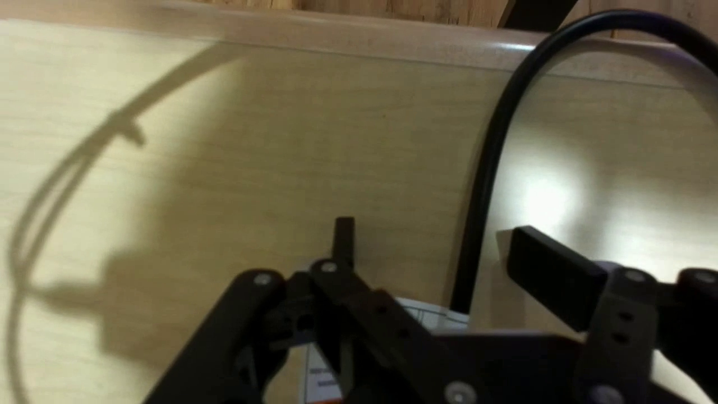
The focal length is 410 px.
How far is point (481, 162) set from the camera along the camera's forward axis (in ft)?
0.54

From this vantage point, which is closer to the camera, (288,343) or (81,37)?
(288,343)

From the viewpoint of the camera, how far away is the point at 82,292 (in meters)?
0.18

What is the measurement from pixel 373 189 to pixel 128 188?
10.8 cm

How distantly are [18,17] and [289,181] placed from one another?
0.511 ft

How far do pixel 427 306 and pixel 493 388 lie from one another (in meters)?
0.08

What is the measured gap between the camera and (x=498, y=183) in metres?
0.17

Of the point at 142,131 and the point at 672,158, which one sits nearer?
the point at 672,158

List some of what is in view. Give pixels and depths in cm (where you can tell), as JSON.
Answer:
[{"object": "cable", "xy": [485, 174]}, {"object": "white printed label", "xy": [434, 315], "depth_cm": 16.1}]

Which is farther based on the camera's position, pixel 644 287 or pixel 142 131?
pixel 142 131

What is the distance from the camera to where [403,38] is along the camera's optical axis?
0.18m

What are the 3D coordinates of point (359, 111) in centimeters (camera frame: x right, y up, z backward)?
(-0.1, 3.9, -17.5)

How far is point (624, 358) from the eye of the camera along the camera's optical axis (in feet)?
0.26

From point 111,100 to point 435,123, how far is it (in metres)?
0.14

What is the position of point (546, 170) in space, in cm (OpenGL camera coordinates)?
(7.4, 1.3, -16.6)

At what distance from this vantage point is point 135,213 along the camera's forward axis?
0.587 ft

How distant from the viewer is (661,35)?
0.16m

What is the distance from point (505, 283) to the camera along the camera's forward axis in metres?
0.16
